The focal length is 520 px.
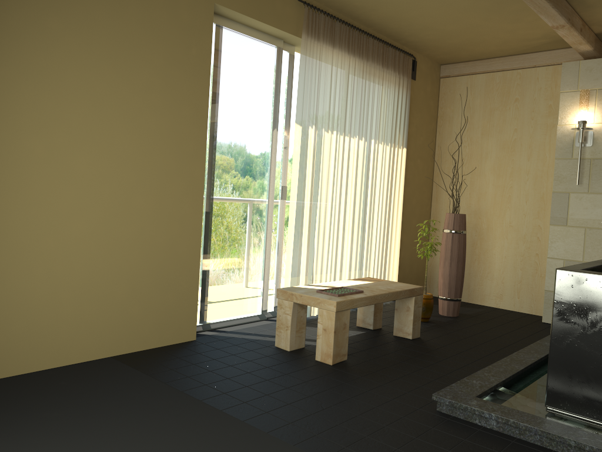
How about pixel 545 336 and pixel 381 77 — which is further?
pixel 381 77

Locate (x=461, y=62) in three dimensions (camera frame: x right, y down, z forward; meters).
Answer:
(1.80, -1.74, 5.83)

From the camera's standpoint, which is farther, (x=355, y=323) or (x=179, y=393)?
(x=355, y=323)

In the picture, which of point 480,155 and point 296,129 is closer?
point 296,129

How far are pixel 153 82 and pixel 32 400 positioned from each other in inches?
74.9

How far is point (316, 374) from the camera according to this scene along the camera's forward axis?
3055 millimetres

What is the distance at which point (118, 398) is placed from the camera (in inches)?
99.9

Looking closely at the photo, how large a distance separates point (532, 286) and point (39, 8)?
4856mm

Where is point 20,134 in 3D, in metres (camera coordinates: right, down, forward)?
(-1.44, -0.43, 2.68)

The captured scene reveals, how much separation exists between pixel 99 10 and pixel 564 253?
169 inches

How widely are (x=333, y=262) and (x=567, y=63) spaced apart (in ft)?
9.27

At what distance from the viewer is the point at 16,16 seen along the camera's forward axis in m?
2.63

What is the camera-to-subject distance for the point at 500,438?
2.35m

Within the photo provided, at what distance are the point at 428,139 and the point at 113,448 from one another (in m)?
4.77

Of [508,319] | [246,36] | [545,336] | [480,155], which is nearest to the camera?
[246,36]

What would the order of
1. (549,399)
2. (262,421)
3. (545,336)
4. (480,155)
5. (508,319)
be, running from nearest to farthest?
(262,421) → (549,399) → (545,336) → (508,319) → (480,155)

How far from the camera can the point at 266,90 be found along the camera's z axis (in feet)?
13.8

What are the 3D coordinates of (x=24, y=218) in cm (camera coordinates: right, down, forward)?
(-145, 0, 273)

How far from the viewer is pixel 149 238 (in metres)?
3.29

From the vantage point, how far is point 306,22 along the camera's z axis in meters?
4.18

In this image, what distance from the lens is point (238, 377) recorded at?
2925mm

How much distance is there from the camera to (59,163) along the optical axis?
112 inches

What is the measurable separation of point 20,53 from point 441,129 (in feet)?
14.8
